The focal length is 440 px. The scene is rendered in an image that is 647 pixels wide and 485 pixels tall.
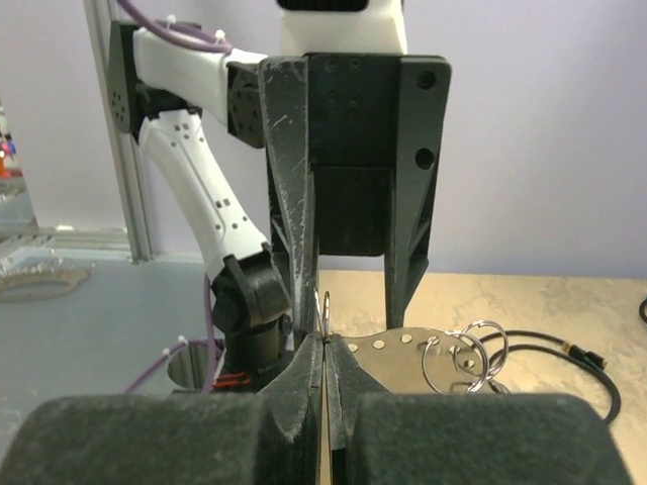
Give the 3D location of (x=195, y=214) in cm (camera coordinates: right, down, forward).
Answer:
(-13.8, -3.0, 47.6)

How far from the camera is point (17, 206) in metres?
1.109

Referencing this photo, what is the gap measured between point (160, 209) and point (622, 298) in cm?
77.6

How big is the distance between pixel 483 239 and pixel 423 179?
24.37 inches

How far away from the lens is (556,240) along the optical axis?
0.750 metres

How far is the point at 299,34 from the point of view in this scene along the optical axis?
20.7 centimetres

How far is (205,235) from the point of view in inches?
18.53

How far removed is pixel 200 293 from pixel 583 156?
642mm

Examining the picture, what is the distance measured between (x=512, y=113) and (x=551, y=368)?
1.243ft

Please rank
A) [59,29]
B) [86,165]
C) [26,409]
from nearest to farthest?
1. [26,409]
2. [59,29]
3. [86,165]

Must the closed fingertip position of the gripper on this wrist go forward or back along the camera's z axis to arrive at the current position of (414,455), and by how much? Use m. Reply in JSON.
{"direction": "back", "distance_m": 0.116}

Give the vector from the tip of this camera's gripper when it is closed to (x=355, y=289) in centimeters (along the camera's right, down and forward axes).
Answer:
(5.1, 4.8, 56.5)

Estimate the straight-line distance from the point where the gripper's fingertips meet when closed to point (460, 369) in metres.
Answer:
0.050

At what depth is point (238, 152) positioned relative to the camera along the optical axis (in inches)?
28.32

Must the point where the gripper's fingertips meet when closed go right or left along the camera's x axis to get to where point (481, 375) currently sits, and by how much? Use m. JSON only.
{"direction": "right", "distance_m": 0.055}

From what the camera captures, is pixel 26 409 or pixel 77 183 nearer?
pixel 26 409

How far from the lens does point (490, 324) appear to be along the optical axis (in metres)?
0.604

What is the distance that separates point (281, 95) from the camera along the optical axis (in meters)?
0.186

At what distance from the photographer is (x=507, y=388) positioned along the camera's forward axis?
1.652ft

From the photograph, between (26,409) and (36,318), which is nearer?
(26,409)

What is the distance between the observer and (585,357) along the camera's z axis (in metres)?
0.540

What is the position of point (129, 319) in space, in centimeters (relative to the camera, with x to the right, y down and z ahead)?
(-27.1, 10.8, 61.5)

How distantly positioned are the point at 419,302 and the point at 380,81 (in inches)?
20.51

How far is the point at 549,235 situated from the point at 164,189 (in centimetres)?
66.4

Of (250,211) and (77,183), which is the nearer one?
(250,211)

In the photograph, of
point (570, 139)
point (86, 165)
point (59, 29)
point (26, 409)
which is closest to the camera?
point (26, 409)

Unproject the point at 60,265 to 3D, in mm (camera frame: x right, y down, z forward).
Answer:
(-446, 39, 745)
